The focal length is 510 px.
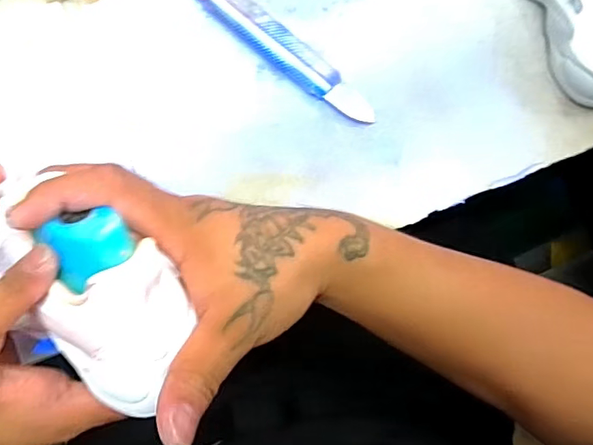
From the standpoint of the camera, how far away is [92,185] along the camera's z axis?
225 millimetres

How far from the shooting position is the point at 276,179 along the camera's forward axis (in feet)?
1.27

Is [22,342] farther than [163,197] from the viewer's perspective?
Yes

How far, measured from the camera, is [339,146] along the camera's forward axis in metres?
0.39

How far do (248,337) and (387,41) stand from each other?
26.6 centimetres

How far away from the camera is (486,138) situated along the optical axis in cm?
41.1

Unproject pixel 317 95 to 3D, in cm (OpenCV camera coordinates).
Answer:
(1.5, -9.8, 38.2)

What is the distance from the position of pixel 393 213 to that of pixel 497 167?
0.09 m

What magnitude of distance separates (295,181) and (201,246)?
15.5 centimetres

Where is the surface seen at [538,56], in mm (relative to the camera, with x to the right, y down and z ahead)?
(190, -132, 410)

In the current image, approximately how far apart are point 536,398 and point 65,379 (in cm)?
25.8

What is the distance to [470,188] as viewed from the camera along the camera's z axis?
41.0 centimetres

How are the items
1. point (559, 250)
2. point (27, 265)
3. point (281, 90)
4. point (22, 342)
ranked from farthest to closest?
1. point (559, 250)
2. point (281, 90)
3. point (22, 342)
4. point (27, 265)

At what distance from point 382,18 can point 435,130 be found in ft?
0.32

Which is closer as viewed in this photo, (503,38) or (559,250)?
(503,38)

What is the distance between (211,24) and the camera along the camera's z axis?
0.38 m

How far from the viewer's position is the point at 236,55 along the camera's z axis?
0.38 m

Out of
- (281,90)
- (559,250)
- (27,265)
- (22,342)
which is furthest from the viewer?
(559,250)

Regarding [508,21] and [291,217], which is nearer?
[291,217]

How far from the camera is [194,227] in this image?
0.810ft

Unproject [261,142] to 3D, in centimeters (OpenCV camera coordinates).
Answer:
(-2.8, -6.3, 38.8)

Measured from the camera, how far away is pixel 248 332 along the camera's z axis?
0.24 metres

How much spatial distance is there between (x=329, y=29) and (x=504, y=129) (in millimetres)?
159
